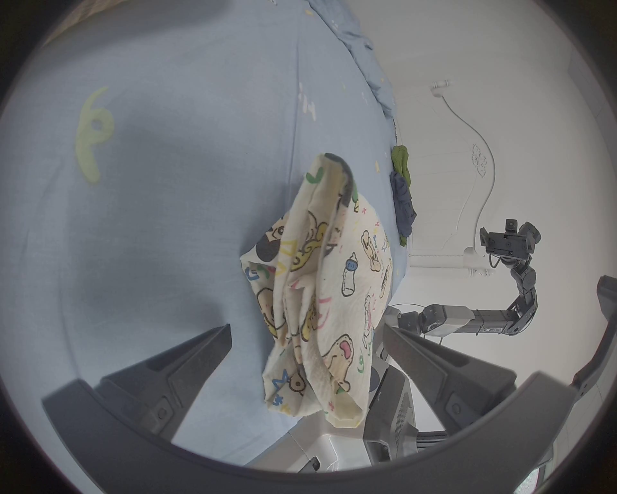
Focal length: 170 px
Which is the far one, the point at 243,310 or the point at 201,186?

The point at 243,310.

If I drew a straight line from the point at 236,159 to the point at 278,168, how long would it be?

3.9 centimeters.

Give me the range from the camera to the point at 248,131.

10.3 centimeters.

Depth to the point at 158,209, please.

6.4 centimeters.

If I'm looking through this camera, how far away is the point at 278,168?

12.9 centimeters.

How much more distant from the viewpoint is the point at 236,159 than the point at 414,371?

3.9 centimeters.

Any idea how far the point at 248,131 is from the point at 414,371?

17.8 centimeters.

